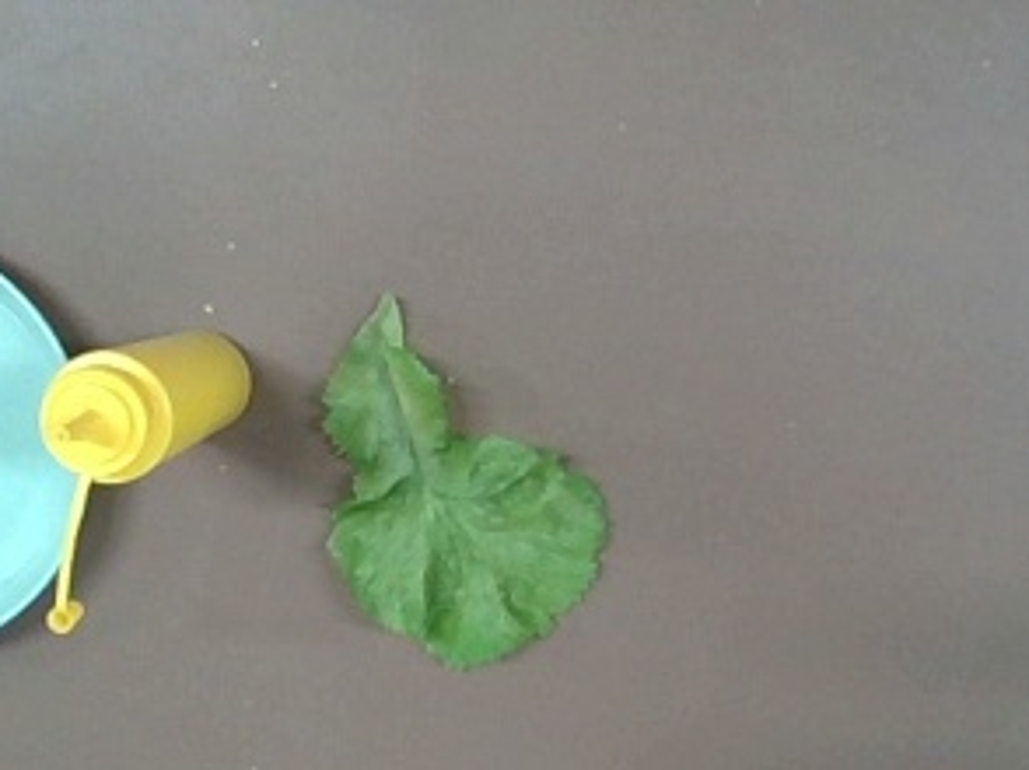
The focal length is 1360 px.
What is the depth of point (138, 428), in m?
0.472
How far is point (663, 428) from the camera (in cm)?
61.7
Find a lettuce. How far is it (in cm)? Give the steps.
Pixel: (453, 519)
Opposite edges: (324, 403), (557, 620)
Apparent size = sqrt((557 - 324)^2 + (620 - 403)^2) = 318 px
True size: about 14.6 cm
Distance = focal length * true size / apparent size = 1360 * 14.6 / 318 = 62.4 cm
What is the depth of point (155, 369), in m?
0.494
